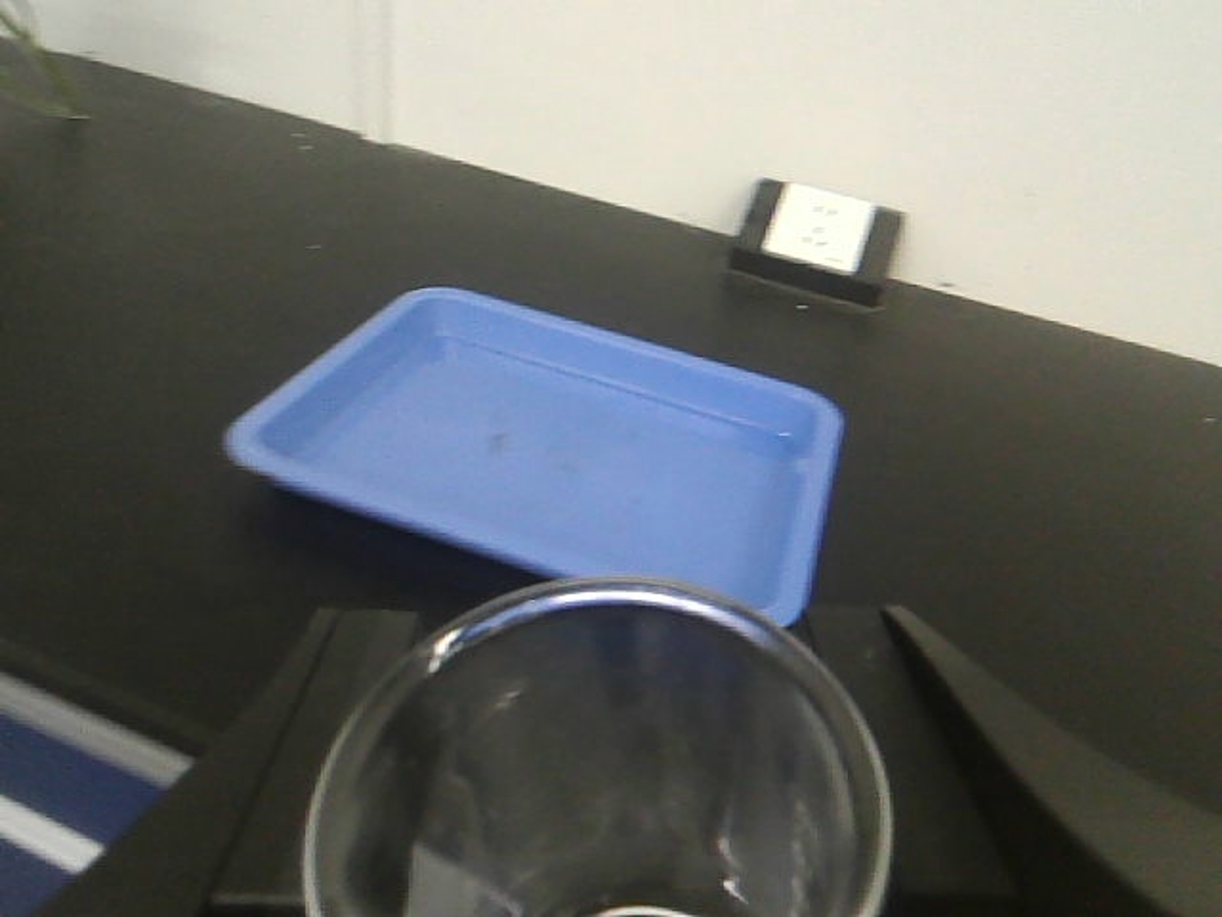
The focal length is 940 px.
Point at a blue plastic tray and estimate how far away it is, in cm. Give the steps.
Location: (562, 447)
Endpoints: (301, 373), (822, 524)
Apparent size = √((822 - 301)² + (524 - 373)²) = 542 px
Real size ≈ 33.3 cm
Distance = focal length · real size / apparent size = 940 · 33.3 / 542 = 57.8 cm
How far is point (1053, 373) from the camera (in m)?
0.835
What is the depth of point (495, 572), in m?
0.512
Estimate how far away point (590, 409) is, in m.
0.666
